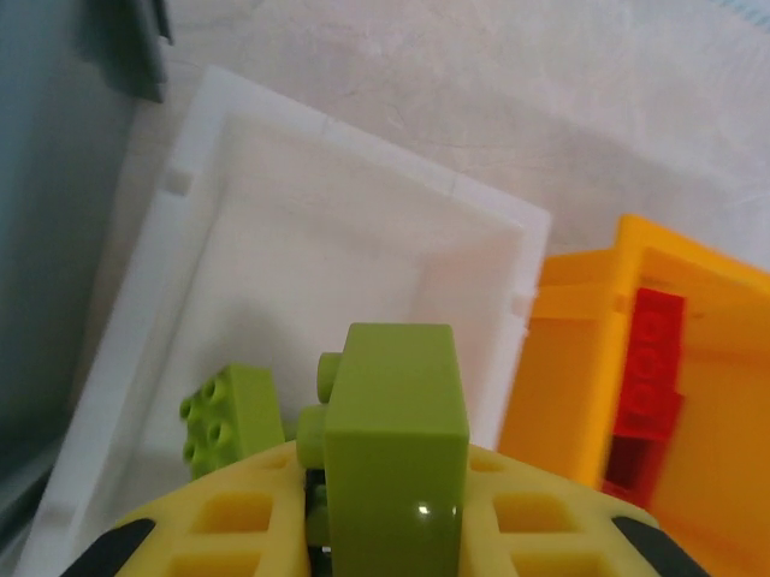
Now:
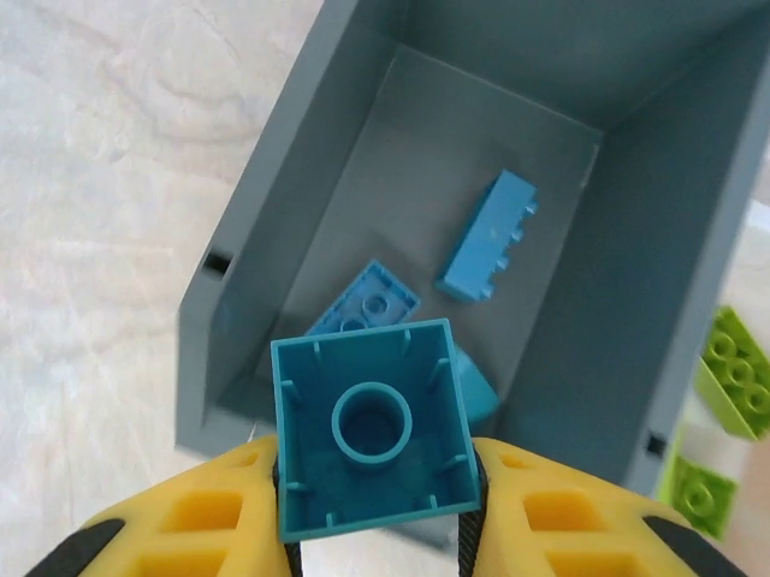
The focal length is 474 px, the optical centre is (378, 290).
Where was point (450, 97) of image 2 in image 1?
out of view
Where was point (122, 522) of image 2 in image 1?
on the gripper
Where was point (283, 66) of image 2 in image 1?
out of view
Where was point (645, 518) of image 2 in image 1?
on the gripper
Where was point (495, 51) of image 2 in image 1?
out of view
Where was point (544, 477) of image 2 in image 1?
on the gripper
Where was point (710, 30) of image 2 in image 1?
out of view
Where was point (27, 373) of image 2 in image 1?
out of view
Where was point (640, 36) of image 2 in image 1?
out of view
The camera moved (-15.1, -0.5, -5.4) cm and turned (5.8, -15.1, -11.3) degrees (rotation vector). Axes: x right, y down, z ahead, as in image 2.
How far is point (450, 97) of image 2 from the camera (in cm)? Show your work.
In image 1: out of view, so can't triangulate
Estimated depth ~ 26.8 cm
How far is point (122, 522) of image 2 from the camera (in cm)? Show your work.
In image 1: it moves with the camera, so can't triangulate
Estimated depth ~ 6.1 cm
